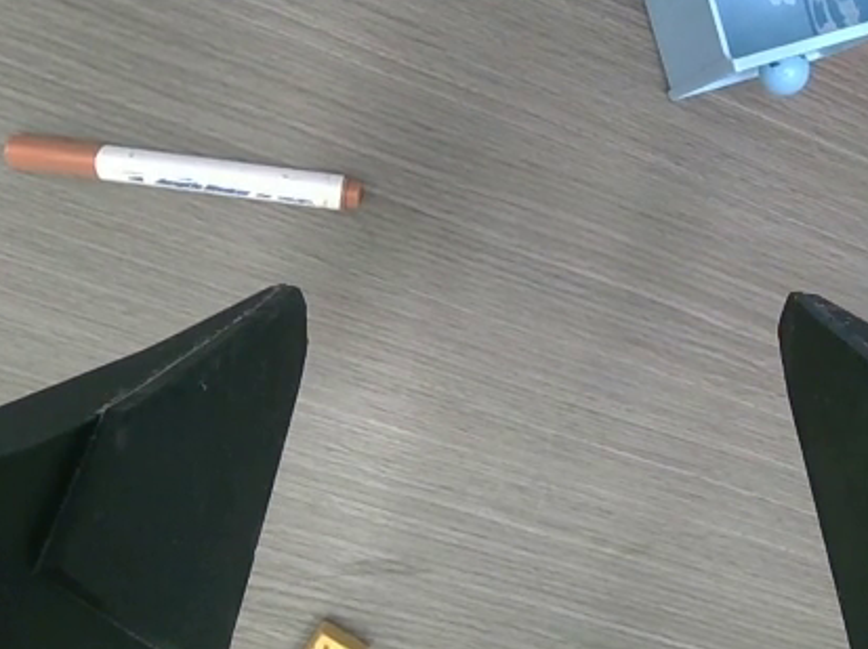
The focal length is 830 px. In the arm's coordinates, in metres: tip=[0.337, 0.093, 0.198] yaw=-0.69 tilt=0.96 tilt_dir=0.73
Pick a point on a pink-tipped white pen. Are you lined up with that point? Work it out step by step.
Pink-tipped white pen: pixel (34, 154)
Going straight down, the gripper lands at: (451, 281)
Offset right in the image ≈ -0.148 m
Offset up in the image ≈ 0.045 m
Image right, in the arm's axes = (cos(yaw), sin(yaw)) = (cos(-0.69), sin(-0.69)) = (0.771, -0.637)
Image up, in the arm's axes = (-sin(yaw), cos(yaw)) = (0.637, 0.771)
Move = offset right × image right + offset up × image up = -0.148 × (0.771, -0.637) + 0.045 × (0.637, 0.771) = (-0.085, 0.129) m
Target = tip + move = (0.337, 0.093) + (-0.085, 0.129) = (0.252, 0.222) m
Length of the move = √((-0.085)² + 0.129²) = 0.154 m
Lined up (within 0.02 m)? 0.154 ≥ 0.02, so no
